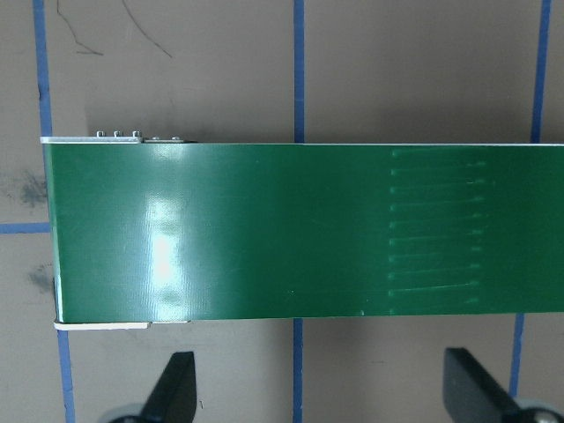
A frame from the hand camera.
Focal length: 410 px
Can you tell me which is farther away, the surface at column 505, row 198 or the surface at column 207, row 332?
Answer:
the surface at column 207, row 332
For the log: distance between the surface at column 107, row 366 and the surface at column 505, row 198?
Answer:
approximately 42.2 centimeters
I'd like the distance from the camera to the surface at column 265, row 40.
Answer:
approximately 39.2 centimeters
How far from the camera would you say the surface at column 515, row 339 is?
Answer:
approximately 44.6 centimeters
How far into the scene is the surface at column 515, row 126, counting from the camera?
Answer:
approximately 41.5 centimeters
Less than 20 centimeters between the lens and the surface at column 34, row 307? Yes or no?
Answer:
no
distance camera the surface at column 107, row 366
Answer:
approximately 42.5 centimeters
